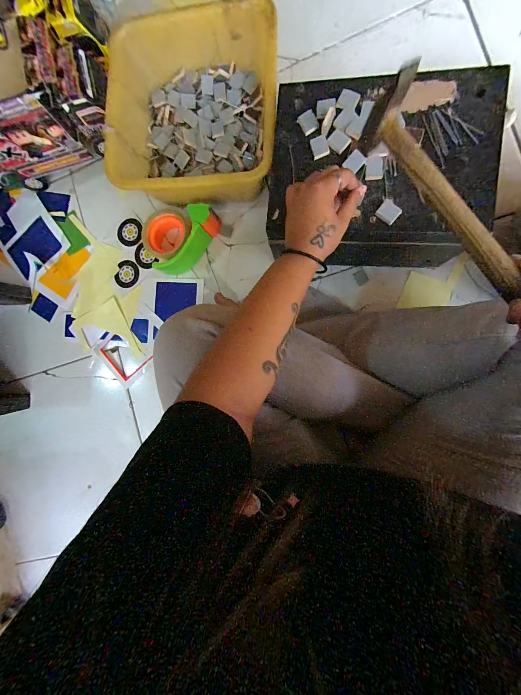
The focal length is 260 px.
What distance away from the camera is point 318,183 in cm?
28.3

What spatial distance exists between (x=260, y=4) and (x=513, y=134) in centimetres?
44.3

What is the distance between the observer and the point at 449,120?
324 mm

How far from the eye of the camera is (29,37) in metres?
0.389

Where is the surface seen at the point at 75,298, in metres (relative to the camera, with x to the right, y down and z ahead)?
(-0.404, -0.110, 0.562)

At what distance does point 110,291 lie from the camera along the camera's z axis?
21.66 inches

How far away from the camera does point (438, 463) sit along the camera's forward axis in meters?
0.312

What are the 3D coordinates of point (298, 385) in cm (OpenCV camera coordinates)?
(5.3, 5.2, 37.1)

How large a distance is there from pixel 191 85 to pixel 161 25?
0.081 metres

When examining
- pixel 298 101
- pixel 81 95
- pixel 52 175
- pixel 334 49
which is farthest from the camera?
pixel 52 175

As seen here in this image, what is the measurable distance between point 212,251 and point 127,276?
190 millimetres

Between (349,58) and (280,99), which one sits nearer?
(280,99)

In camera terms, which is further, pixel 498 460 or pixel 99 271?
pixel 99 271

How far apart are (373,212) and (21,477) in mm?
891

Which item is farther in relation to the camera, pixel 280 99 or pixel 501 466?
pixel 280 99

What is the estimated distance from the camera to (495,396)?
11.20 inches

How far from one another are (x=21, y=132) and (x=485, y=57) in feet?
2.599

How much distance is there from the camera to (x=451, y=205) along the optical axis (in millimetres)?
217

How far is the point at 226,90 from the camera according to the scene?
44.9 cm

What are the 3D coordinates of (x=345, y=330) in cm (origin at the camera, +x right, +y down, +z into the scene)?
(12.9, -2.7, 40.0)

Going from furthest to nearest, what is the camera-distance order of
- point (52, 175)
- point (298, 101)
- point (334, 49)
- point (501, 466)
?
point (52, 175) → point (334, 49) → point (298, 101) → point (501, 466)

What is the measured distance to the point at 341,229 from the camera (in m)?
0.301

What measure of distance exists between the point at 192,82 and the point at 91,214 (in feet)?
1.061
